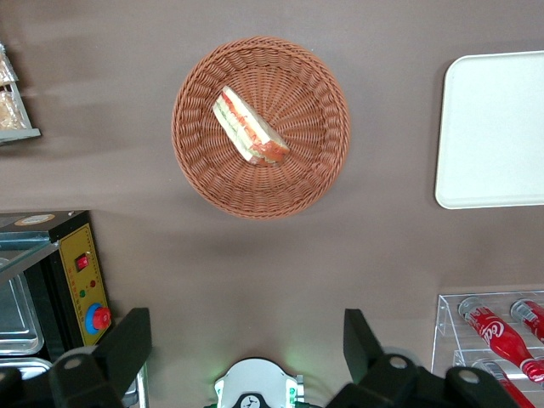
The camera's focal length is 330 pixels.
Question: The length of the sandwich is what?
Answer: 14.4 centimeters

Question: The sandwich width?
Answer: 5.7 centimeters

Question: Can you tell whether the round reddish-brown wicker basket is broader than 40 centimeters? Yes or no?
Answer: no

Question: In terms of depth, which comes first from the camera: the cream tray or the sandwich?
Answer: the sandwich

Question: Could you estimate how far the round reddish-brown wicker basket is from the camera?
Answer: 58.7 centimeters

